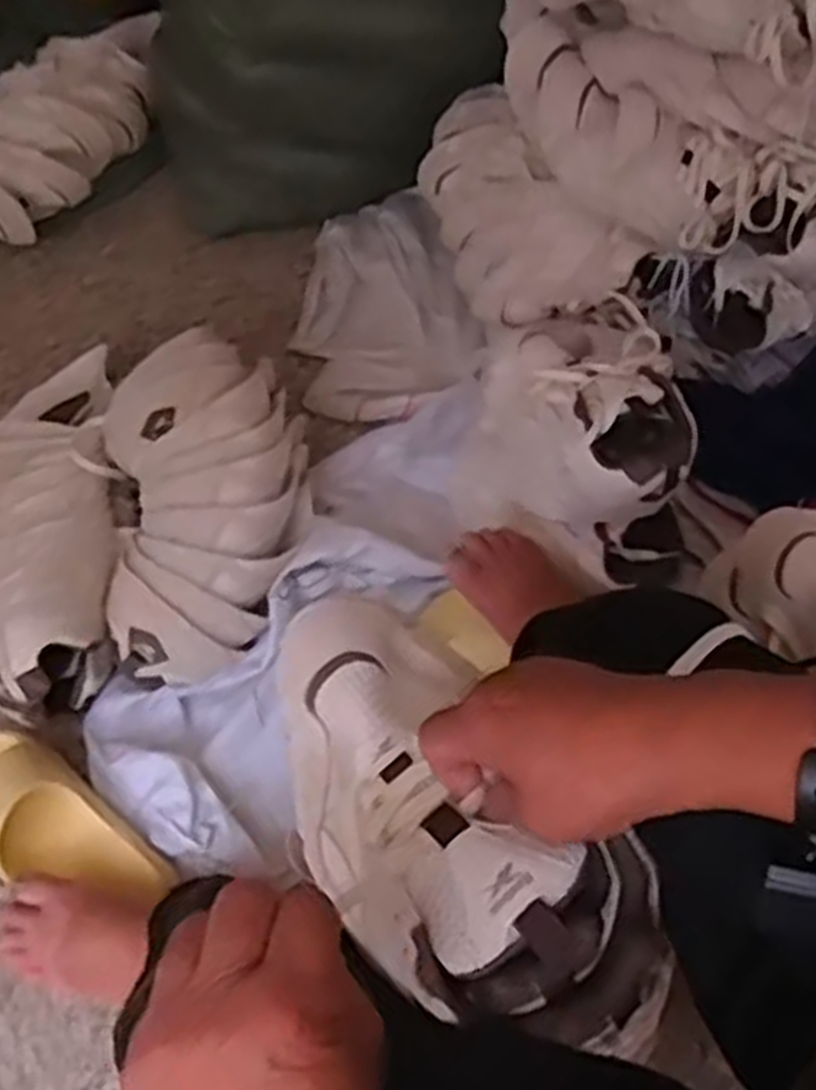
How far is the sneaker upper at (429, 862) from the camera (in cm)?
45.7
